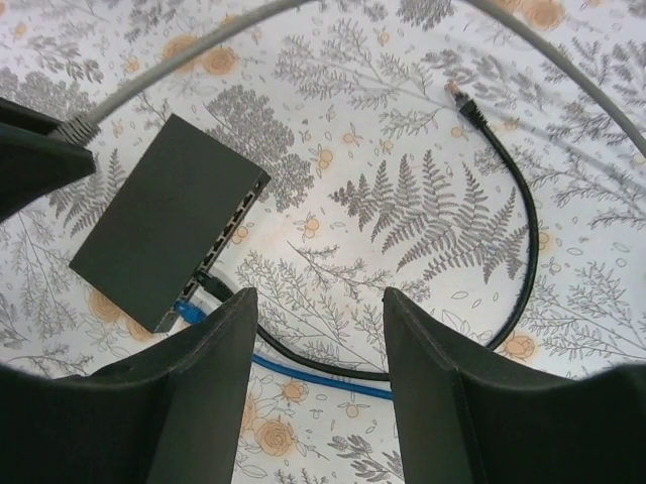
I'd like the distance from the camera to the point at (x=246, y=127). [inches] The depth is 13.9 inches.
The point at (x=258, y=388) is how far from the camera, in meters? Maybe 0.316 meters.
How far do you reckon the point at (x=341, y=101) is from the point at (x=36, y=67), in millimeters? Roughly 321 millimeters in a straight line.
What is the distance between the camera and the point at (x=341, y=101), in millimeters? Close to 341 millimeters.
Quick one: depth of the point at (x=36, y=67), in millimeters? Looks like 402 millimeters.
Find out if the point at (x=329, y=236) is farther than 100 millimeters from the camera Yep.
